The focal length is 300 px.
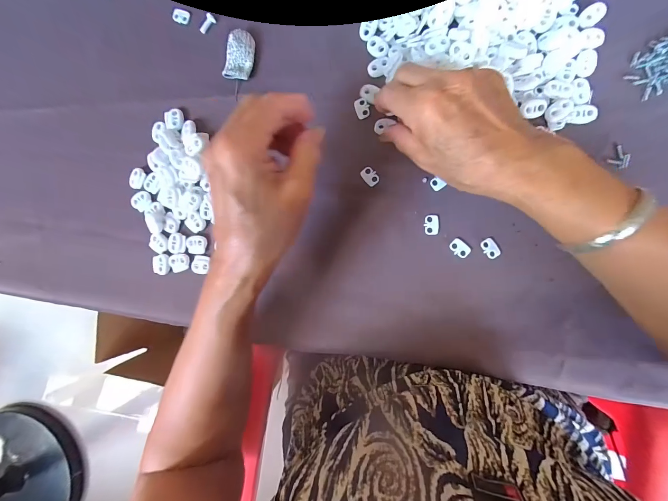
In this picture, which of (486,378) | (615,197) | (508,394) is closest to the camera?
(615,197)

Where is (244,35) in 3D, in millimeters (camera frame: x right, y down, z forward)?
(-89, -216, 296)

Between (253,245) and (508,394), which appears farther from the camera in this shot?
(508,394)

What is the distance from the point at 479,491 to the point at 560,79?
1.054 ft

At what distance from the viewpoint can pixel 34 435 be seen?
1.031 m

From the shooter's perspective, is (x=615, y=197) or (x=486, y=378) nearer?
(x=615, y=197)

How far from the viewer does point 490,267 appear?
0.272 m

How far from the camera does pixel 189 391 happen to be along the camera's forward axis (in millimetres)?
236

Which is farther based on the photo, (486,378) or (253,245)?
(486,378)

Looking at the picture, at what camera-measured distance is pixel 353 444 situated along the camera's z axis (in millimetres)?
200

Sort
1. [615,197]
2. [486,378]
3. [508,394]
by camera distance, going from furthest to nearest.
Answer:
[486,378] > [508,394] > [615,197]

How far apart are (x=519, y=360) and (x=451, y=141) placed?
0.206m

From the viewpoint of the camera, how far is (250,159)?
0.178 m

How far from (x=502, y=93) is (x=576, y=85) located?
0.369 feet

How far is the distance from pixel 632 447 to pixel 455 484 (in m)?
0.279

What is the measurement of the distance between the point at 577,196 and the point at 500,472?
0.177 meters

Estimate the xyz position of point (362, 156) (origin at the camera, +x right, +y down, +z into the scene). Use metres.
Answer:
(0.028, -0.092, 0.289)

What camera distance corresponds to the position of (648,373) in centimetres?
25.3

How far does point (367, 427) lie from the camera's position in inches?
8.42

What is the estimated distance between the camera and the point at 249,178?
0.178 m

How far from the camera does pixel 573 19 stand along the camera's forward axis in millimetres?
256

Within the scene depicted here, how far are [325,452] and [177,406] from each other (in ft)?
0.419

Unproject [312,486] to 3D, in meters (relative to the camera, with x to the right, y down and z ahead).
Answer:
(-0.013, 0.144, 0.180)
